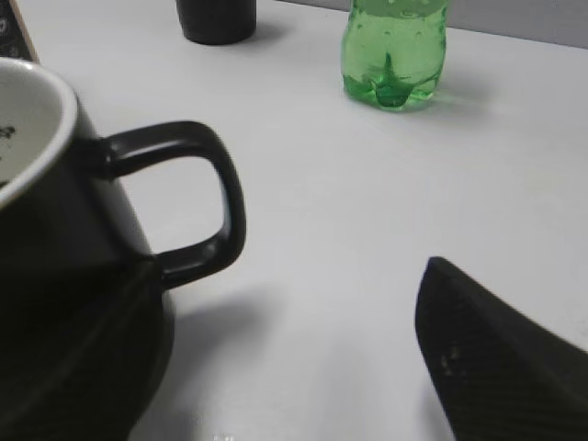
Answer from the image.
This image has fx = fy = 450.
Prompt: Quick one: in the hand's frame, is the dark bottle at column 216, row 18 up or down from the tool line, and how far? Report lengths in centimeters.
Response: 5.9 cm up

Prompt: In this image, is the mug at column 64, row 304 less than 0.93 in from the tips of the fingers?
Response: No

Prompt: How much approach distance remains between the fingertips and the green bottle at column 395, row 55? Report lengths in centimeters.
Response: Around 16.0 cm

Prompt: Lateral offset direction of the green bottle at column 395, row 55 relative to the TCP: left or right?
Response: Right

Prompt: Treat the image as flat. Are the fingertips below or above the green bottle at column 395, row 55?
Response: Below

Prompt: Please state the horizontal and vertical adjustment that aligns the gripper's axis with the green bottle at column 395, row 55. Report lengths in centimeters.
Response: 6.1 cm to the right, then 4.4 cm up

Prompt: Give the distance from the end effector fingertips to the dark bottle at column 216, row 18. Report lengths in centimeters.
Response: Around 27.1 cm

